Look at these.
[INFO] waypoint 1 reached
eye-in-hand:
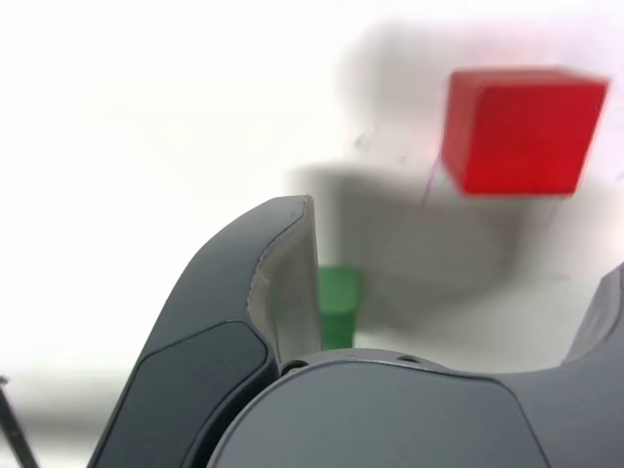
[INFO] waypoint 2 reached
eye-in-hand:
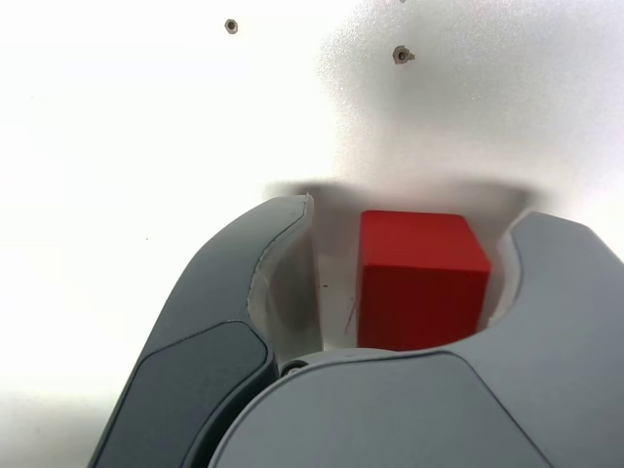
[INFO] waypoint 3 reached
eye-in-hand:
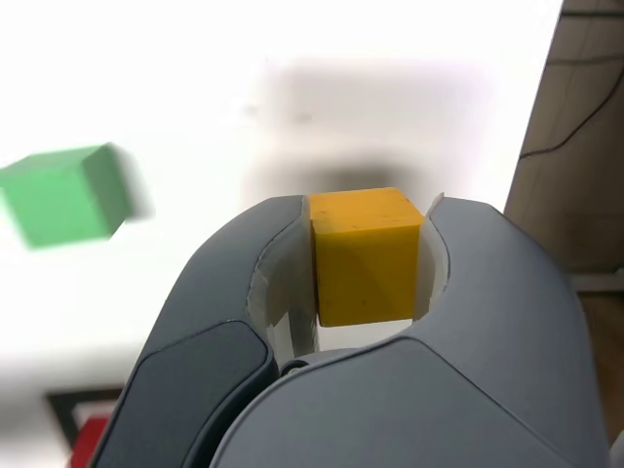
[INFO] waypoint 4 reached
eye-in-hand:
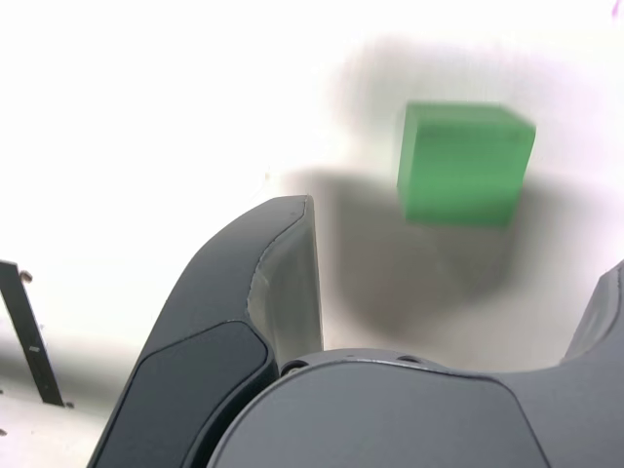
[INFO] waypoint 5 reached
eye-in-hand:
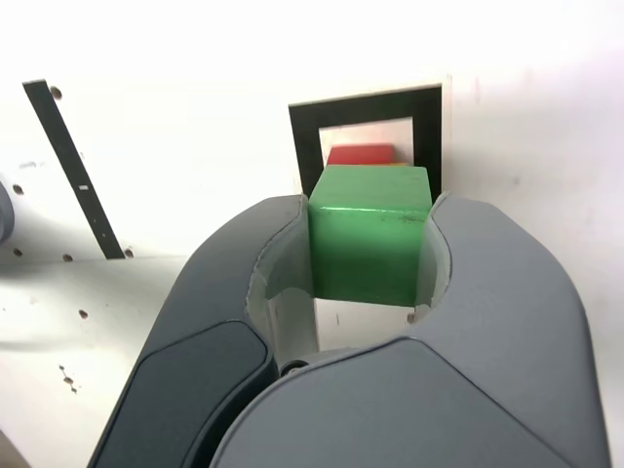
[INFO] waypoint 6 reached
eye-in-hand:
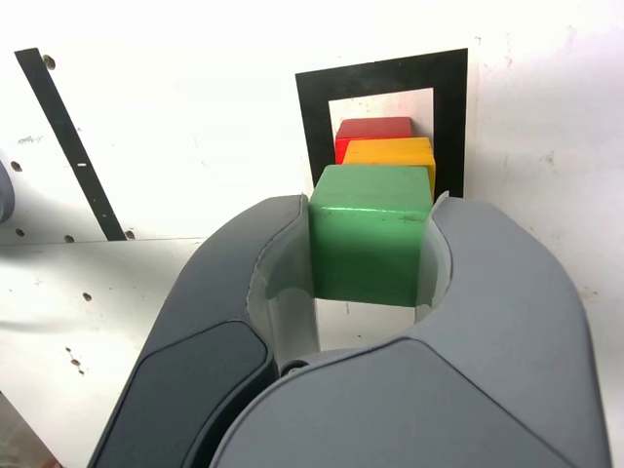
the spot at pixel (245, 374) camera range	2.6 inches.
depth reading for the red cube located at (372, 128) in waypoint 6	8.4 inches.
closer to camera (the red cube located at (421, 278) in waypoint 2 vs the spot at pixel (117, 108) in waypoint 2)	The red cube located at (421, 278) in waypoint 2.
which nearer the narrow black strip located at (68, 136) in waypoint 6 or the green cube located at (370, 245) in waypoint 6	The green cube.
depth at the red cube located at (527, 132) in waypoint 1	5.1 inches.
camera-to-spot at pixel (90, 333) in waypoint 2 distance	8.1 inches.
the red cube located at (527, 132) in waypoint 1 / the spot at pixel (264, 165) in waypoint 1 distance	4.4 inches.
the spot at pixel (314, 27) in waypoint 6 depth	8.4 inches.
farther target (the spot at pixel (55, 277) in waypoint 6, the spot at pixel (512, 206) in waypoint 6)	The spot at pixel (55, 277) in waypoint 6.
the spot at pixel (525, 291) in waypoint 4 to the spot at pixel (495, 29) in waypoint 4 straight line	5.2 inches.
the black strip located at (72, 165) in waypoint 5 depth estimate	11.7 inches.
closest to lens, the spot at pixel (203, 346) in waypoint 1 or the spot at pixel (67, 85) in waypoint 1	The spot at pixel (203, 346) in waypoint 1.
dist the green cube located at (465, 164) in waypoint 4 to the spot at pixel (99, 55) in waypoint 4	6.6 inches.
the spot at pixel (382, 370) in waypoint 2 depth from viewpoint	2.3 inches.
